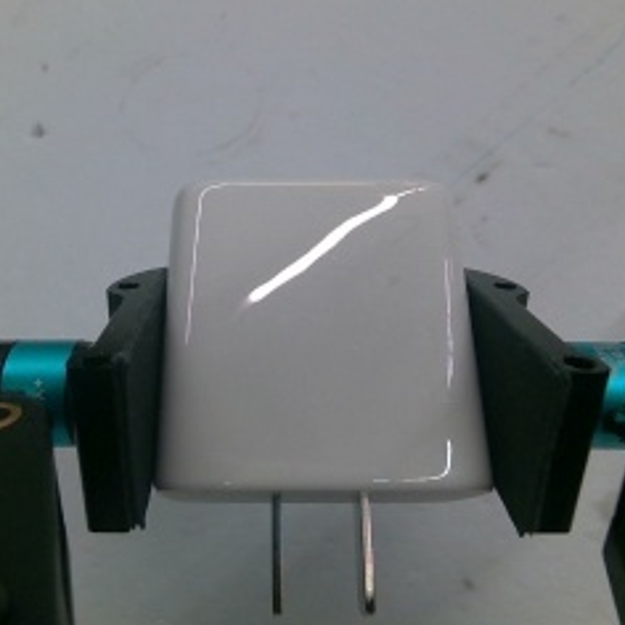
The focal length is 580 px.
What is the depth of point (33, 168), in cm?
19.5
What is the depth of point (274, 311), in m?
0.08
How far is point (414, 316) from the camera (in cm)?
7.6
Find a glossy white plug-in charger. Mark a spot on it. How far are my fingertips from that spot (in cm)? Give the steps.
Where the fingertips would meet: pixel (309, 345), depth ≈ 11.4 cm
Glossy white plug-in charger: pixel (324, 403), depth ≈ 7.2 cm
Forward = object depth − fingertip depth = 7.2 − 11.4 = -4.2 cm
Right of the fingertips ≈ -0.2 cm
Down from the fingertips ≈ 0.5 cm
Total distance = √(forward² + right² + down²) = √((-4.2)² + (-0.2)² + 0.5²) = 4.2 cm
